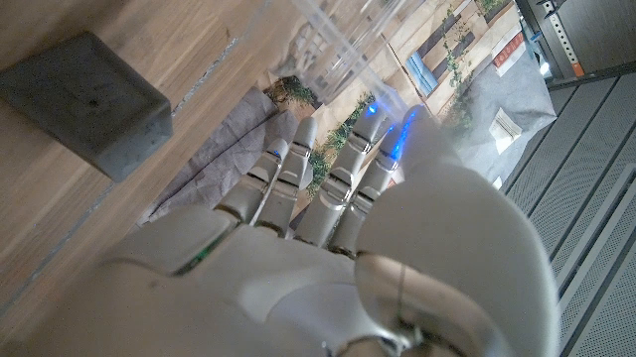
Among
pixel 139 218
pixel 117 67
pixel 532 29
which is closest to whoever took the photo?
pixel 117 67

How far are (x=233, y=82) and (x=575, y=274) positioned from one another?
1.62 metres

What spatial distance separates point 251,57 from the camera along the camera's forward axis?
1.361 feet

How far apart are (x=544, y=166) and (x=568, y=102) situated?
22.87 inches

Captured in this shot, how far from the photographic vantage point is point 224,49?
296mm

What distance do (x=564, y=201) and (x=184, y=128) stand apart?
1.86m

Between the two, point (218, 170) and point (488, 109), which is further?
point (488, 109)

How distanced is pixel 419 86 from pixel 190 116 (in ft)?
2.04

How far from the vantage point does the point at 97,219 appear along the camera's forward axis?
0.33 metres

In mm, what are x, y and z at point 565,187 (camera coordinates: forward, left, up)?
(1310, -1449, -4)

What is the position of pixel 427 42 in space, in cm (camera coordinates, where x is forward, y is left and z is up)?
(67.6, -32.4, 40.6)

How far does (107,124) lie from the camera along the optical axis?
128 millimetres

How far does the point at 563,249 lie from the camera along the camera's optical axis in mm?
1146

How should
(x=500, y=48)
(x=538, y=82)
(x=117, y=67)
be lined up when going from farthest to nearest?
(x=538, y=82)
(x=500, y=48)
(x=117, y=67)

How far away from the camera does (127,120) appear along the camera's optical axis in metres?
0.13

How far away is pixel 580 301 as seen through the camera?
0.99m

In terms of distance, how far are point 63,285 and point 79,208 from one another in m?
0.27

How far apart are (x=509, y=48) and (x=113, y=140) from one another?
42.75 inches

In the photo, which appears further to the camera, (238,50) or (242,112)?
(242,112)

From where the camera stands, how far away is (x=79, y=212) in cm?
27.2

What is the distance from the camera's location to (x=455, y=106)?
0.72 metres

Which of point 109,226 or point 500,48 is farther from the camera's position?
point 500,48

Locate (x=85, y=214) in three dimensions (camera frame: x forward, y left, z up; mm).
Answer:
(286, 306, -33)
